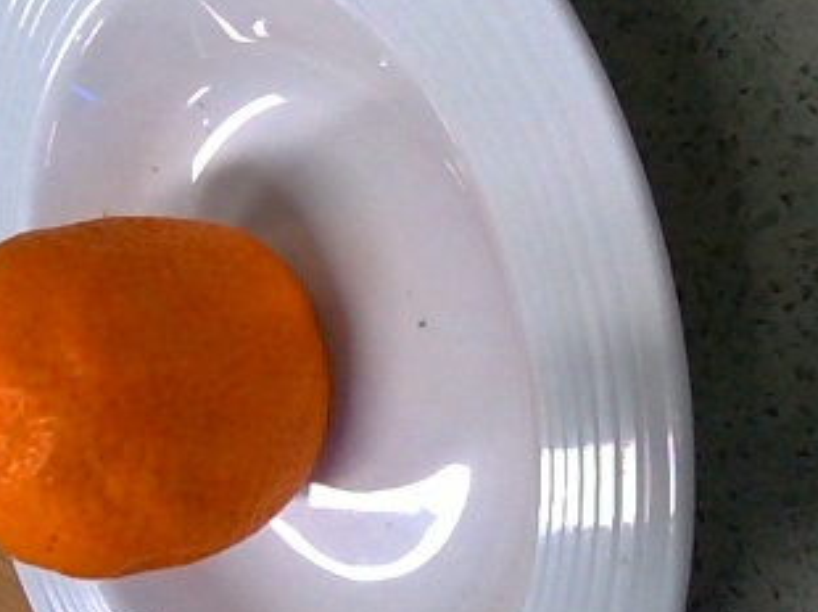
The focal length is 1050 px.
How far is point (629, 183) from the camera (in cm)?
13.1
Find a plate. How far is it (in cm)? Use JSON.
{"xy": [262, 14], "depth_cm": 18.8}
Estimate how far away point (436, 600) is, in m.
0.206
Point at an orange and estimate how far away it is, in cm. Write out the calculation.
Pixel: (127, 375)
Endpoints: (99, 222), (157, 568)
Size in the image = sqrt((157 - 99)^2 + (568 - 222)^2) = 351 px
Real size ≈ 6.4 cm
Depth = focal length * real size / size in the image = 1050 * 6.4 / 351 = 19.1 cm
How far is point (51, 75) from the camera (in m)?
0.228
